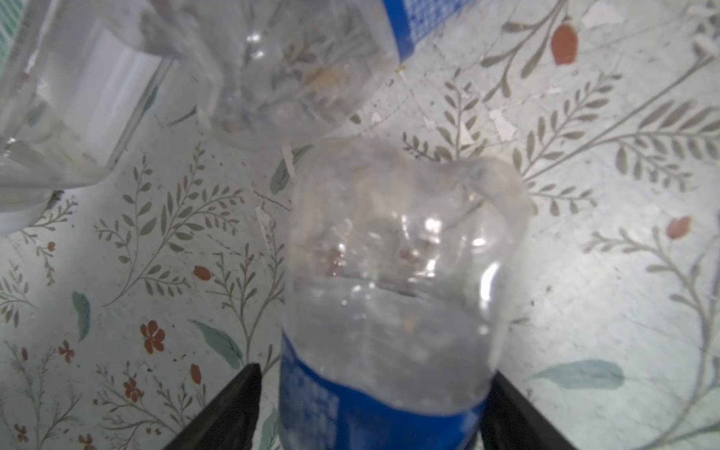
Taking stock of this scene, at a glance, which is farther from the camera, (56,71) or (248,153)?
(56,71)

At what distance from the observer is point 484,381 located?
0.08m

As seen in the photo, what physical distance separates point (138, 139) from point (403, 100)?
12.0 centimetres

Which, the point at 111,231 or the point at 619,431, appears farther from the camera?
the point at 111,231

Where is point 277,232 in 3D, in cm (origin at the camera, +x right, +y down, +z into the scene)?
(-3.4, 0.3, 11.1)

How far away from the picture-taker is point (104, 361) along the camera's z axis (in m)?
0.15

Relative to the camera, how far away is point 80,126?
0.430ft

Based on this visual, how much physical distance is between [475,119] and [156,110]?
0.434 feet

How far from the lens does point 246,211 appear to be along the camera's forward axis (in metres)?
0.11

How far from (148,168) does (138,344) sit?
0.09 metres

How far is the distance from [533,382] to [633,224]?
5.8cm

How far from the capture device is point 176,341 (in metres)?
0.13

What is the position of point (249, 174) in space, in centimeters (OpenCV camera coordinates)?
(-4.6, -2.0, 11.1)

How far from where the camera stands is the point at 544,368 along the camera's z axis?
0.09m

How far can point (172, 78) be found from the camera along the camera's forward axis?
115mm

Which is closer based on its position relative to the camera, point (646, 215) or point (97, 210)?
point (646, 215)

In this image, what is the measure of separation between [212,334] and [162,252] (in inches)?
1.71

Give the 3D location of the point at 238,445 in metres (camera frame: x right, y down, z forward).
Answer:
(-0.037, 0.063, 0.082)

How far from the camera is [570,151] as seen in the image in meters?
0.08

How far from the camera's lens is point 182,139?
0.12m

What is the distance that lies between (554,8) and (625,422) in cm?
12.5
